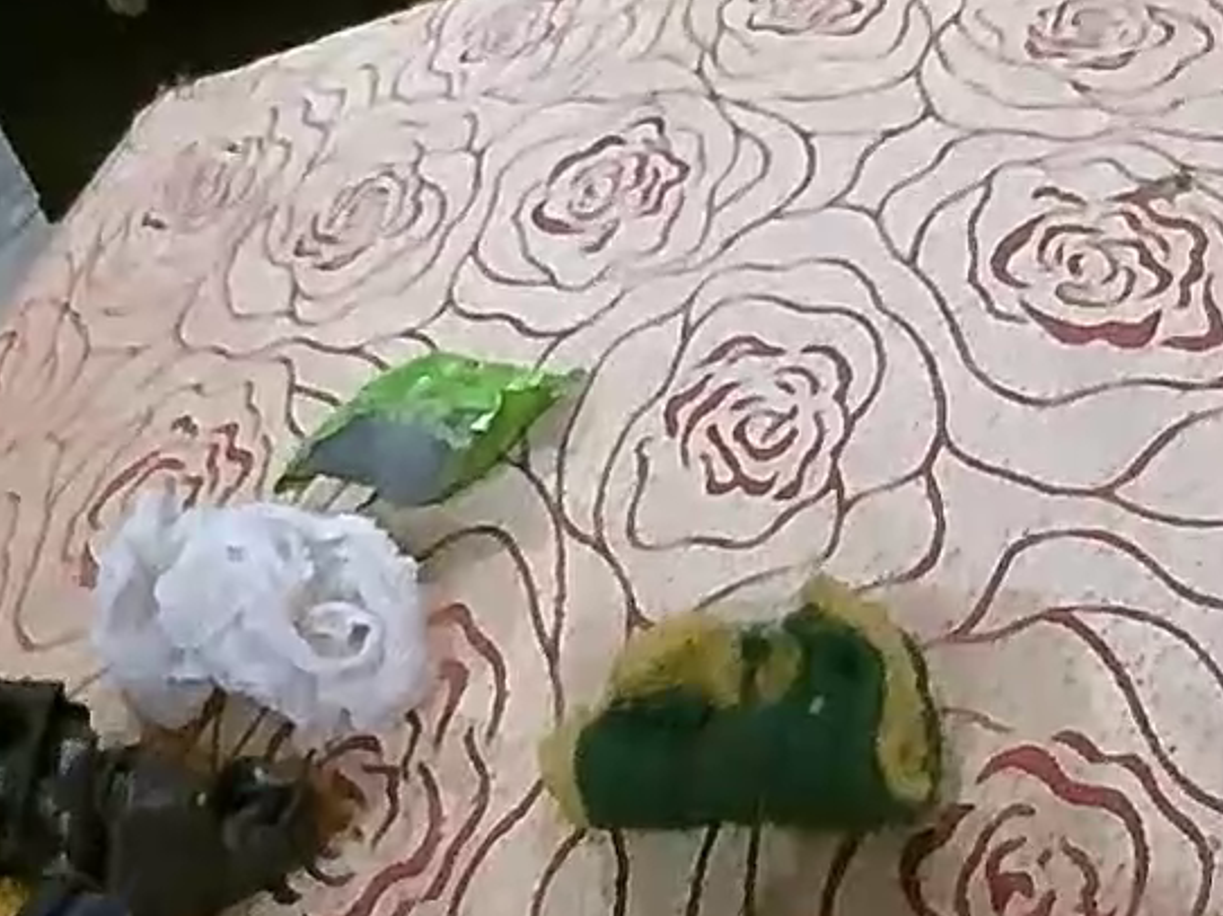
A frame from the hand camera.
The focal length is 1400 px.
**Question:** Suppose you tipped the photo onto its side so its top edge faced right. Which of the white tissue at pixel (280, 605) or the green packet at pixel (432, 423) would sit nearer the right edge?
**Answer:** the green packet

**Question:** Cropping away the upper part of the picture bit by bit, which of the green packet at pixel (432, 423) or the white tissue is the last to remain?
**Answer:** the white tissue

